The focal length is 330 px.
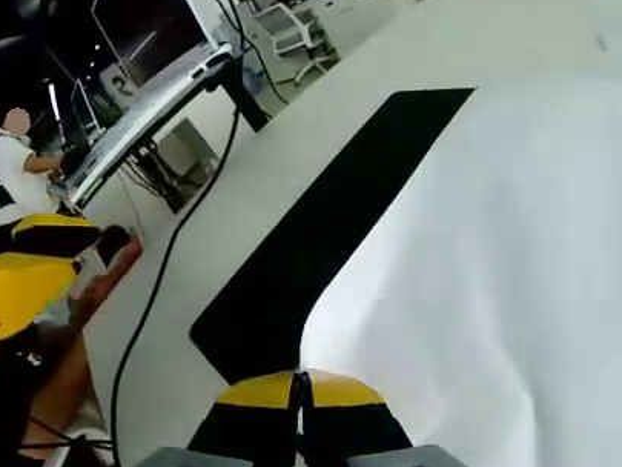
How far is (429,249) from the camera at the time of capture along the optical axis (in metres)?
0.170

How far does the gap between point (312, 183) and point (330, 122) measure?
0.378 ft

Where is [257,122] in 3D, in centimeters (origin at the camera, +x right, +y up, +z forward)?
(-9.7, 20.6, 56.8)

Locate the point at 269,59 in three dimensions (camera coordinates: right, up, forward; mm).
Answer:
(-413, 1825, 3026)

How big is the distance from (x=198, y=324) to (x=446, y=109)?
0.279m

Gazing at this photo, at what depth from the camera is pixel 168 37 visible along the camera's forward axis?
1.188 ft

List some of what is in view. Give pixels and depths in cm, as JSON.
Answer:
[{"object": "page", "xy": [510, 303], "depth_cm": 12.6}]

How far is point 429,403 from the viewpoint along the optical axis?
0.379 ft

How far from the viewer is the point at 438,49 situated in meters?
0.375

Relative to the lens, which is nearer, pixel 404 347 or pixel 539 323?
pixel 539 323

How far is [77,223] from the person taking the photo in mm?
116

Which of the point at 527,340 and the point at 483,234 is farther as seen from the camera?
the point at 483,234

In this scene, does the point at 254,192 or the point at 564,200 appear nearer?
the point at 564,200

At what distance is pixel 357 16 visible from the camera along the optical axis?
2.094 metres

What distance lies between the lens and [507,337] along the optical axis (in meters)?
0.116

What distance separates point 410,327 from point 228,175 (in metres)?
0.317

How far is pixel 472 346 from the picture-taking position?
122mm

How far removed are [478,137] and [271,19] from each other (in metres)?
3.157
